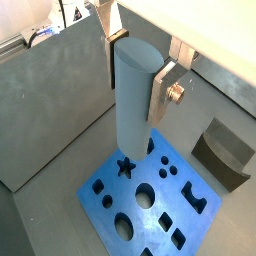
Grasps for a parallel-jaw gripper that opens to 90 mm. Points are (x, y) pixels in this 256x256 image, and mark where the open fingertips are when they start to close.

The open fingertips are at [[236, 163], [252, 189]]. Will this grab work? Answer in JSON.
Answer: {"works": true}

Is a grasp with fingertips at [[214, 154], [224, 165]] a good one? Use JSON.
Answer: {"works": false, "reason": "too_narrow"}

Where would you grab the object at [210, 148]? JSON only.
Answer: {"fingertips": [[216, 163], [223, 155]]}

